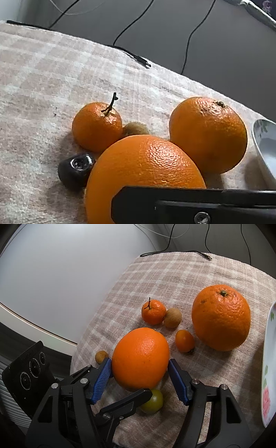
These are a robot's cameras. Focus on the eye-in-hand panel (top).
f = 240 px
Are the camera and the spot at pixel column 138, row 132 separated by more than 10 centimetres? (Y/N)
Y
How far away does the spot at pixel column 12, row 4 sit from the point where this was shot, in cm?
About 37 centimetres.
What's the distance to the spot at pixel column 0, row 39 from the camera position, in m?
Its depth is about 0.26 metres.
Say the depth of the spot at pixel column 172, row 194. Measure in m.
It's roughly 0.07 metres from the lens.
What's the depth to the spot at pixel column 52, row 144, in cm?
Approximately 16 centimetres.
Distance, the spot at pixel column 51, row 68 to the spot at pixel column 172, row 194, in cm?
approx 21 centimetres
